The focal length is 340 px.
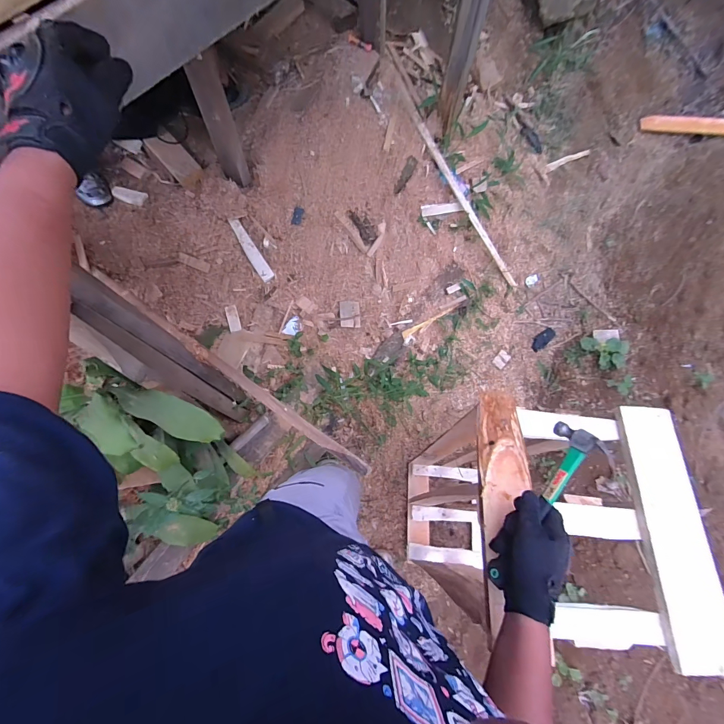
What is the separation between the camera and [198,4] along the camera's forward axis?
0.585 meters

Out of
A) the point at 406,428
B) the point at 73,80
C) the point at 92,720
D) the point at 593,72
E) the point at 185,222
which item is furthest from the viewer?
the point at 593,72

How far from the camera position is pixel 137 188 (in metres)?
1.206

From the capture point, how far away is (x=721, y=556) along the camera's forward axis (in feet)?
4.100

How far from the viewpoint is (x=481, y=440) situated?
0.620 meters

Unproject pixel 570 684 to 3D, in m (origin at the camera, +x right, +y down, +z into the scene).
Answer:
(0.669, 1.032, 1.092)

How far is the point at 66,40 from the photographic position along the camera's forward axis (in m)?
0.333

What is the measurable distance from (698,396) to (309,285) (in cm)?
166.2

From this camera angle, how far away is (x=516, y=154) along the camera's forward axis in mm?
1774

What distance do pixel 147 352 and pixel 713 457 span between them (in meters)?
1.931

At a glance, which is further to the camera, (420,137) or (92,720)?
(420,137)

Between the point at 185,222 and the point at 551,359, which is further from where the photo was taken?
the point at 551,359

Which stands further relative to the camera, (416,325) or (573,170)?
(573,170)

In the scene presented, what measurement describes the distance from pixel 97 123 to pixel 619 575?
1777 millimetres

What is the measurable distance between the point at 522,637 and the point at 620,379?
1.413m

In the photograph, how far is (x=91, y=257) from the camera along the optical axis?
1057 millimetres

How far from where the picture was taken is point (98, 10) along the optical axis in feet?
1.574

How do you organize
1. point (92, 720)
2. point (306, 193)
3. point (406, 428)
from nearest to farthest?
1. point (92, 720)
2. point (306, 193)
3. point (406, 428)

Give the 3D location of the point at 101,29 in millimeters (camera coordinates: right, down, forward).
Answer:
(-374, -477, 490)

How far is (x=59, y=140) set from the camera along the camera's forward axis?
30.7 cm

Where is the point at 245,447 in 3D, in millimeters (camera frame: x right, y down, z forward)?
(-401, 295, 1178)

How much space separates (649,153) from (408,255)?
1693 mm

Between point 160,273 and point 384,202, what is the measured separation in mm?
938
